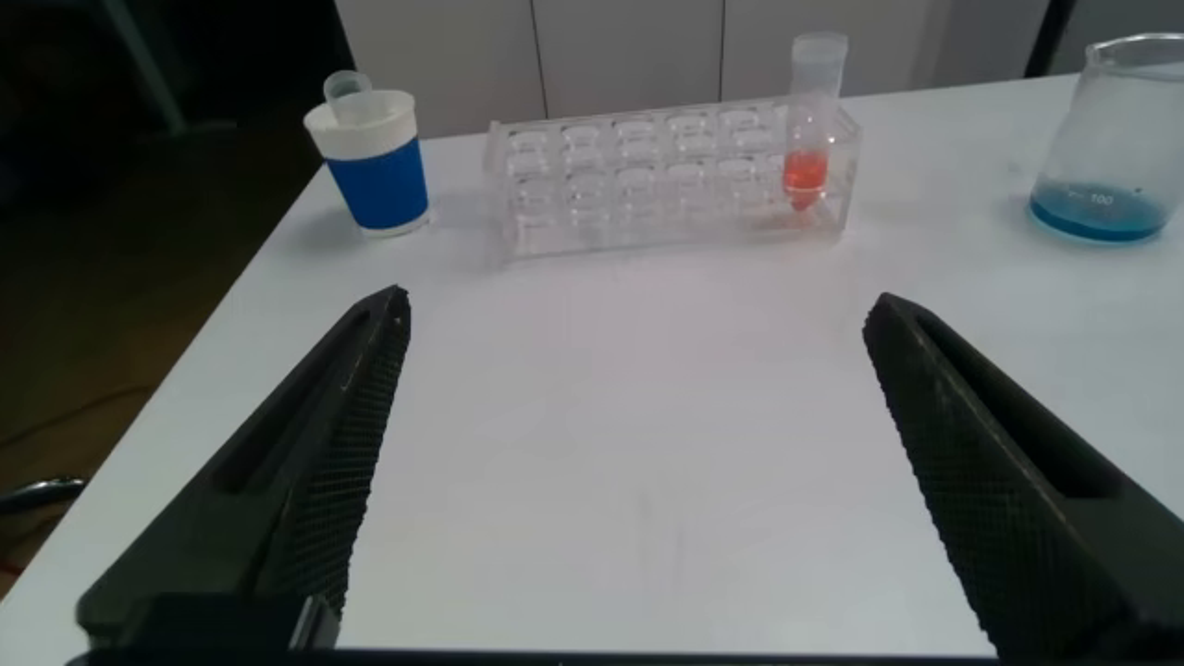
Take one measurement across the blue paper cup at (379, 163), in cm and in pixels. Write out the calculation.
Physical span ≈ 6.6 cm
Edges: (329, 171), (421, 157)
Span in the image = sqrt((421 - 329)^2 + (171 - 157)^2) = 93 px
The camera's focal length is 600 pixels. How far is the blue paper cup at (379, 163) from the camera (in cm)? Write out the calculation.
Depth = focal length * physical span / span in the image = 600 * 6.6 / 93 = 42.6 cm
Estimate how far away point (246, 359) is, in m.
0.37
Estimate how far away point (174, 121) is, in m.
3.18
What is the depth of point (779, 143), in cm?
38.0
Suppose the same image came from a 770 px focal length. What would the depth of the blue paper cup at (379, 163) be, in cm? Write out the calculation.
Depth = focal length * physical span / span in the image = 770 * 6.6 / 93 = 54.6 cm
